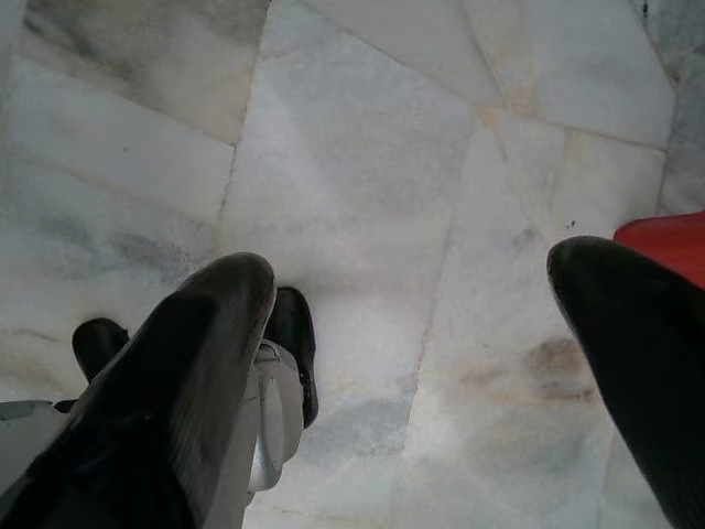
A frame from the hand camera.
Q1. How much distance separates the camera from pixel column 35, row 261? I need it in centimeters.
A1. 57 cm.

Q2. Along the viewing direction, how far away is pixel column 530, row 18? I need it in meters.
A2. 0.62 m.

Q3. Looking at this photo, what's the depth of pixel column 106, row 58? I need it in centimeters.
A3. 57 cm.

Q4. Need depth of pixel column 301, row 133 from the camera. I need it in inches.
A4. 23 in.

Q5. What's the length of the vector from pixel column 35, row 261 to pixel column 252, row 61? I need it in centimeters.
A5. 38 cm.

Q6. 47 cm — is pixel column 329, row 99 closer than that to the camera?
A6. No.

